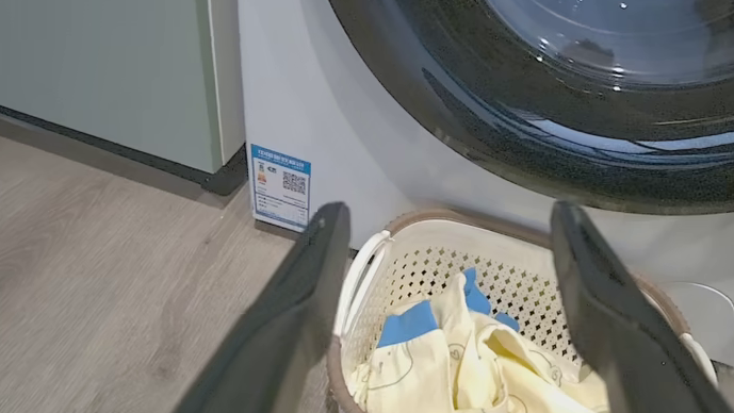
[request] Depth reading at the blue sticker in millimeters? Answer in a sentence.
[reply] The estimated depth of the blue sticker from the camera is 590 millimeters.
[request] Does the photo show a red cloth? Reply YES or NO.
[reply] NO.
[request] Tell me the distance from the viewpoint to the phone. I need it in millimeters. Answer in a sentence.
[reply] I can't find the phone in this picture.
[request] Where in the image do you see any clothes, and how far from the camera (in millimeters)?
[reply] x=476, y=396, 422 millimeters
